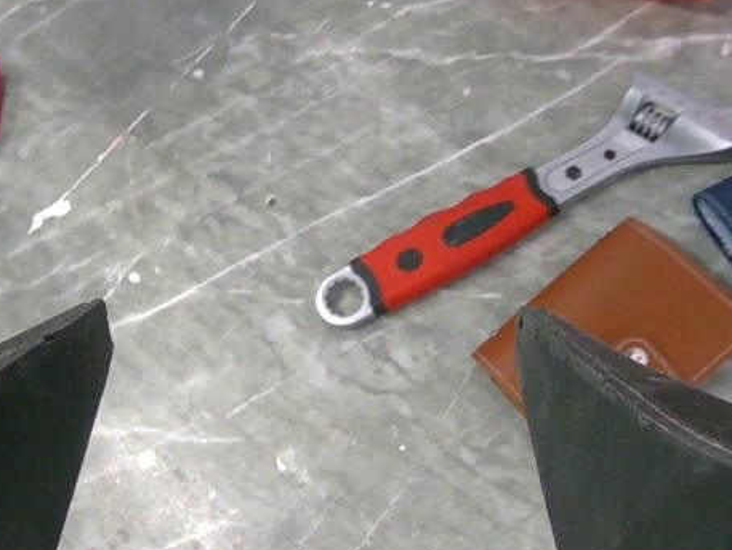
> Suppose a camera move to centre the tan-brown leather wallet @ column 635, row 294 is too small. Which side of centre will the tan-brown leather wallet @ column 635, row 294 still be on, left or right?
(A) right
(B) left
(A)
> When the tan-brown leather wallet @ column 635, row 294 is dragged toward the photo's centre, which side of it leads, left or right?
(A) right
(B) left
(B)
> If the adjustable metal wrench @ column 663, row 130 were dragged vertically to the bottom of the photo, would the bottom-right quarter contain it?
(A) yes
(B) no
(A)
